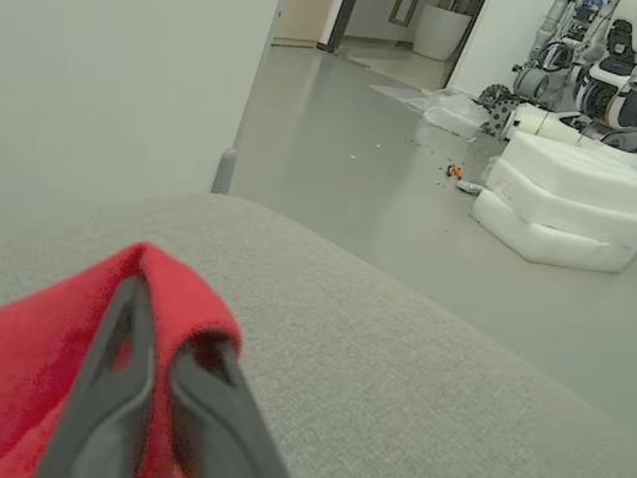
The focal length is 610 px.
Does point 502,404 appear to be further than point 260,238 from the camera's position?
No

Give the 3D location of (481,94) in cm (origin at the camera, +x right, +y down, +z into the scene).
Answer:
(89.2, -83.0, 389.1)

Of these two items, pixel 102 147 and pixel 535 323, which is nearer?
pixel 102 147

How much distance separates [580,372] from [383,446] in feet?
4.060

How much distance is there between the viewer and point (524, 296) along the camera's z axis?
1760 mm

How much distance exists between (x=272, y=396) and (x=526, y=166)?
6.114 ft

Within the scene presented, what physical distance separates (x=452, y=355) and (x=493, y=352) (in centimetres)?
5.5

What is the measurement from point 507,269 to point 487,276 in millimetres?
122

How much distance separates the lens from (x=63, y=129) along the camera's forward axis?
80.7cm

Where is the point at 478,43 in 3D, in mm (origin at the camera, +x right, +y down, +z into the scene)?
(957, -1221, 4238)

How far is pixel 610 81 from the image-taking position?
2711 millimetres

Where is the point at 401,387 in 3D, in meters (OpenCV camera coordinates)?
(0.052, 0.098, 0.426)

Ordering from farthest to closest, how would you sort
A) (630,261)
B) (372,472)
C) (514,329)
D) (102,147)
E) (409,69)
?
(409,69) > (630,261) > (514,329) > (102,147) > (372,472)

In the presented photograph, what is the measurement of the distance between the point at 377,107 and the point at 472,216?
4.318ft

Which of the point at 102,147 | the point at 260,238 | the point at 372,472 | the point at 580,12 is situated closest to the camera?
the point at 372,472

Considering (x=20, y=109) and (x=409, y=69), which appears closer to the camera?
(x=20, y=109)

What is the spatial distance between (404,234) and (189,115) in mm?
982

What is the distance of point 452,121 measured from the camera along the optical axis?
3.393 meters

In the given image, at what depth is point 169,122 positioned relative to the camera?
0.992 m

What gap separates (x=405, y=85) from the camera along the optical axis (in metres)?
4.122

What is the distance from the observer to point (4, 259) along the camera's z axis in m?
0.371

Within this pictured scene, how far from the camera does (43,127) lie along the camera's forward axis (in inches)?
30.47

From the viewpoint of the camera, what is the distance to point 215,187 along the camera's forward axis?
46.90 inches
